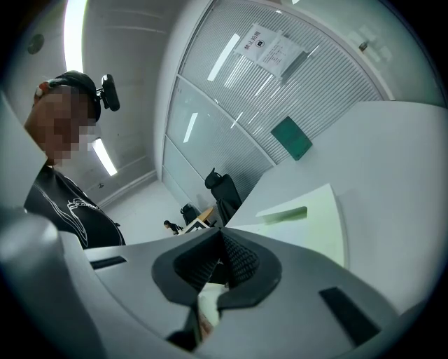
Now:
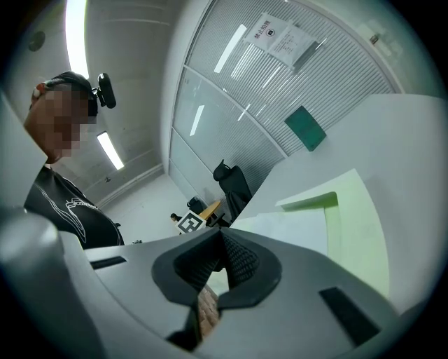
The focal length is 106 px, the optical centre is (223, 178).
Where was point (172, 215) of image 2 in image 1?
[165, 222]
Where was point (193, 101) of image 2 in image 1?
[186, 109]
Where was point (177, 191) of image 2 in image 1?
[170, 198]
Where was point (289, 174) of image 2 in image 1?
[275, 184]
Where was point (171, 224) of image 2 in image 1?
[165, 230]
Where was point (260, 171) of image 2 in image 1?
[249, 179]
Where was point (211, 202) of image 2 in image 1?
[204, 209]
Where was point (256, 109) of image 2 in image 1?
[245, 119]
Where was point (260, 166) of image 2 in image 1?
[249, 174]
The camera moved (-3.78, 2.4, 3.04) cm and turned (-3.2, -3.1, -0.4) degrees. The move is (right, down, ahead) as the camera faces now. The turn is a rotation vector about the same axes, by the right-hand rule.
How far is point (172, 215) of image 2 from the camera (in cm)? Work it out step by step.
Match in image 1: (165, 222)
Lens distortion: too large to triangulate
Estimated depth ≈ 318.6 cm
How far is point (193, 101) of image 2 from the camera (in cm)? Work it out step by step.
Match in image 1: (186, 109)
Lens distortion: too large to triangulate
Estimated depth ≈ 125.5 cm
